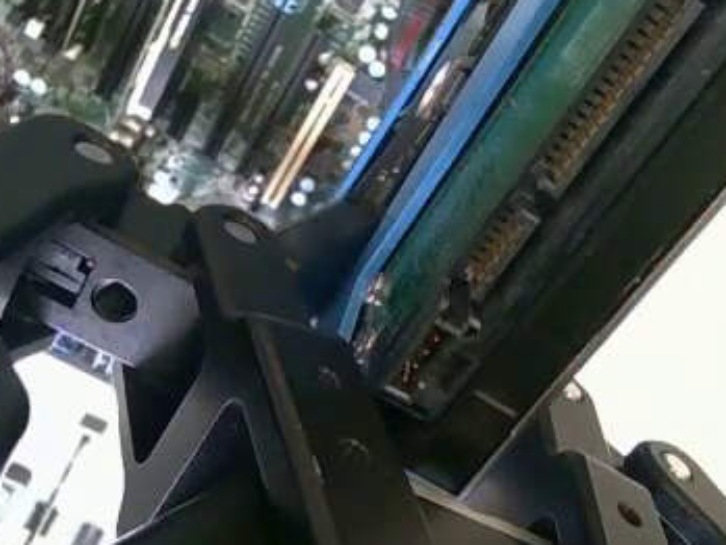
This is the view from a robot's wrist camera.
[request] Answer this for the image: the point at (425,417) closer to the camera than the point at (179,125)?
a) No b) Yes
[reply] b)
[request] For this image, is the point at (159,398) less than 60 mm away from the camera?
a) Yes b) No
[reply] b)
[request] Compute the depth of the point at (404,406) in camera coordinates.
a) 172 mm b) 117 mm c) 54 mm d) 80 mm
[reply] b)
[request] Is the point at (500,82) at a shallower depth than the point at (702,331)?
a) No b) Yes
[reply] b)
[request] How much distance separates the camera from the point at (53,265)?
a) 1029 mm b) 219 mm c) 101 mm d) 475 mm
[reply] c)
